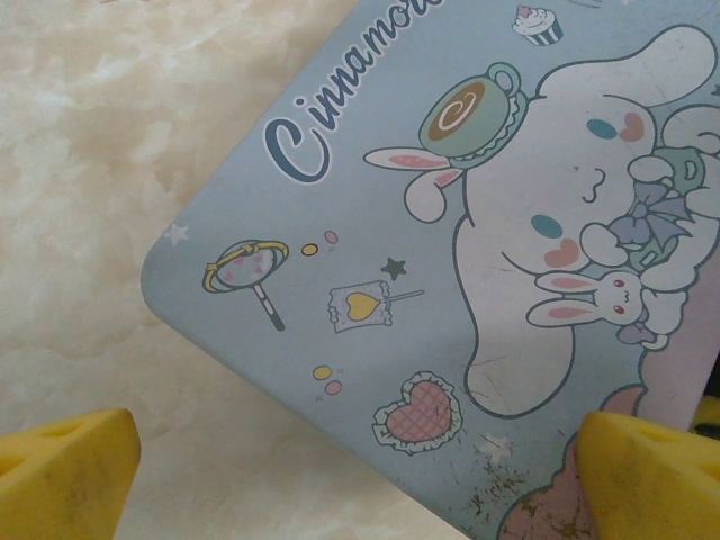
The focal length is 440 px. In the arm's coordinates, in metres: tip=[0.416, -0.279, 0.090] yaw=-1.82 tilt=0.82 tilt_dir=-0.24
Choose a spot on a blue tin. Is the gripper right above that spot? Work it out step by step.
Blue tin: pixel (450, 282)
Going straight down, the gripper lands at: (356, 435)
Error right in the picture ≈ 0.021 m
Error up in the picture ≈ 0.033 m
Picture right, in the arm's axes = (cos(yaw), sin(yaw)) = (cos(-1.82), sin(-1.82)) = (-0.247, -0.969)
Picture up, in the arm's axes = (-sin(yaw), cos(yaw)) = (0.969, -0.247)
Move = error right * picture right + error up * picture up = 0.021 * (-0.247, -0.969) + 0.033 * (0.969, -0.247) = (0.027, -0.028) m
Goal = tip + move = (0.416, -0.279) + (0.027, -0.028) = (0.443, -0.307) m
Distance to move = sqrt(0.027^2 + (-0.028)^2) = 0.039 m
Lined up (within 0.02 m)? 0.039 >= 0.02, so no
